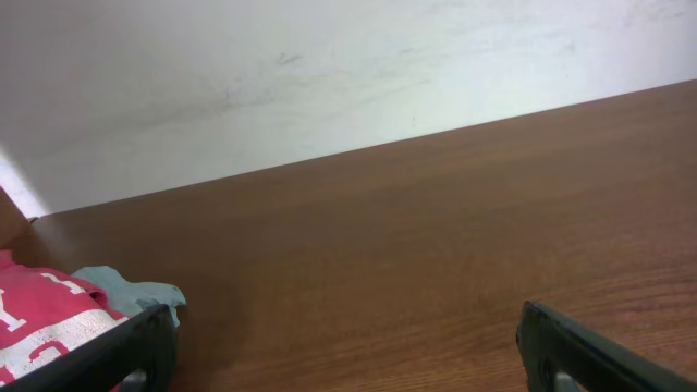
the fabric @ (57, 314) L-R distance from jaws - 18.6 cm to the left
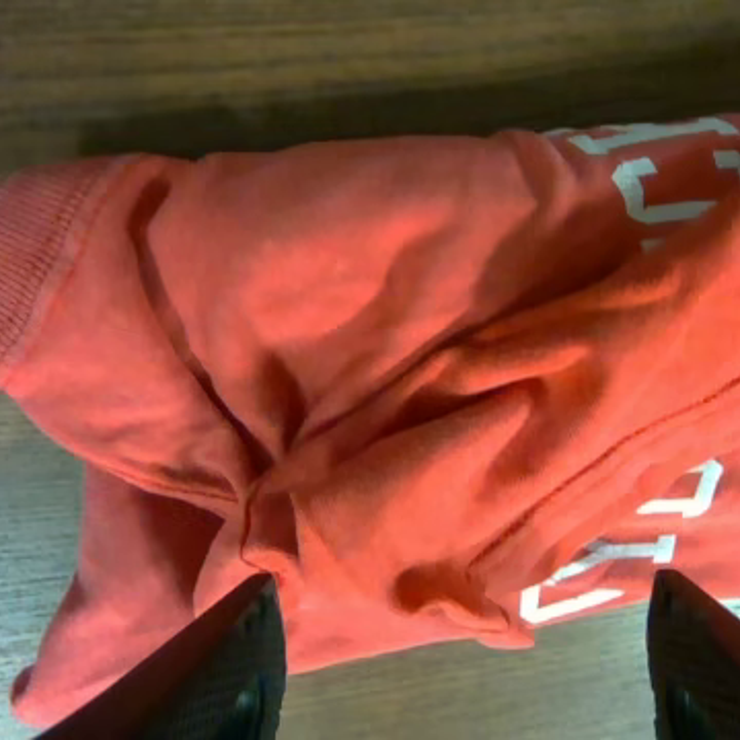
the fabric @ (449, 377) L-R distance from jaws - 0.4 cm to the left
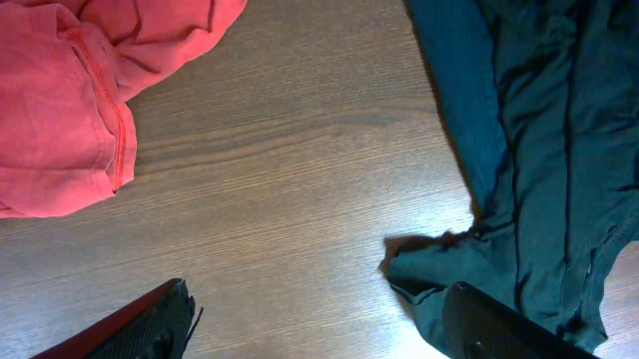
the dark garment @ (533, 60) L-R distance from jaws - 18.3 cm to the right
